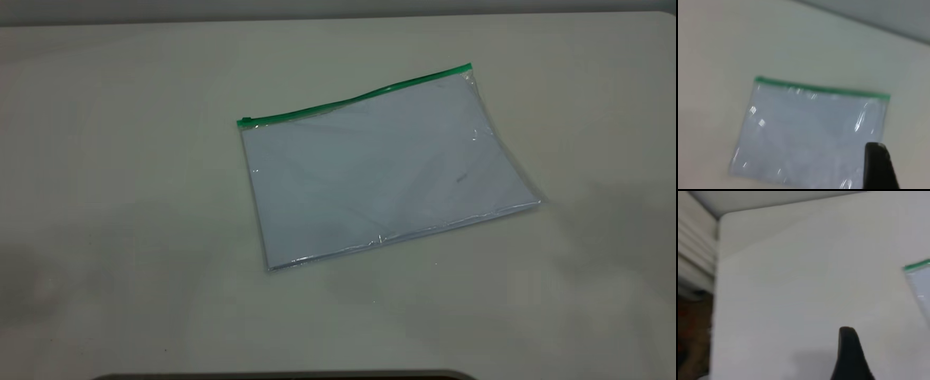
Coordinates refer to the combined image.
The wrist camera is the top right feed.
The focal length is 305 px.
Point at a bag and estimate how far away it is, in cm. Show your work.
Pixel: (809, 133)
Edges: (743, 122), (864, 146)
Span in pixels = √((864 − 743)² + (146 − 122)²) = 123 px
True span ≈ 27.6 cm
Depth = focal length × true span / span in pixels = 305 × 27.6 / 123 = 68.4 cm
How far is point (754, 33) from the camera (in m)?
0.78
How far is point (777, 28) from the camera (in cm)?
77.7
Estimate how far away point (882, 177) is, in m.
0.10
